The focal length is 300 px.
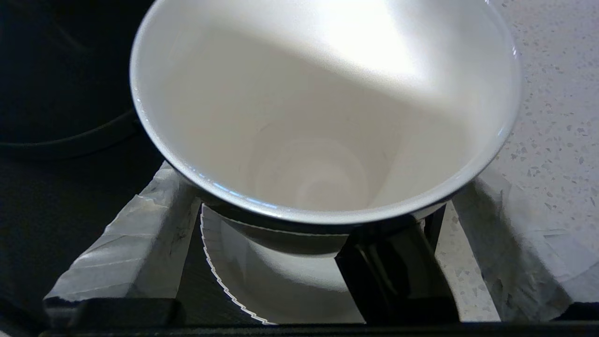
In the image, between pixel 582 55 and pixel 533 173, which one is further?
pixel 582 55

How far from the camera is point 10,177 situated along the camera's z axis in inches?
6.21

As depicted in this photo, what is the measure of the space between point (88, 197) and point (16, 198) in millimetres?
37

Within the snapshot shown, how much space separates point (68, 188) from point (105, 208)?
0.025 m

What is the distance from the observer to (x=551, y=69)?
0.637ft

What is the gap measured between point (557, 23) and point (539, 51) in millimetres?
37

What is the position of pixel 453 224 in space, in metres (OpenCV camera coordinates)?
(0.075, 0.027, 0.148)

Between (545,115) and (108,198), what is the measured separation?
0.249m

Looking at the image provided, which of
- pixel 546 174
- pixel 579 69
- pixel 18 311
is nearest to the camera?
pixel 18 311

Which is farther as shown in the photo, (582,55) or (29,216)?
(582,55)

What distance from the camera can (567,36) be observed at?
20.8 cm

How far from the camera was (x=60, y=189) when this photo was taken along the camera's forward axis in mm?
153

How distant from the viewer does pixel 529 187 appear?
15.8 centimetres

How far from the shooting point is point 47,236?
143 millimetres

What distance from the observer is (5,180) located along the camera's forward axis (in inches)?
6.15

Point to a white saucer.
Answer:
(243,276)

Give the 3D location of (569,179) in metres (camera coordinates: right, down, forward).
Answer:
(0.143, 0.005, 0.159)

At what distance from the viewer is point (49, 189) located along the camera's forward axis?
0.503ft
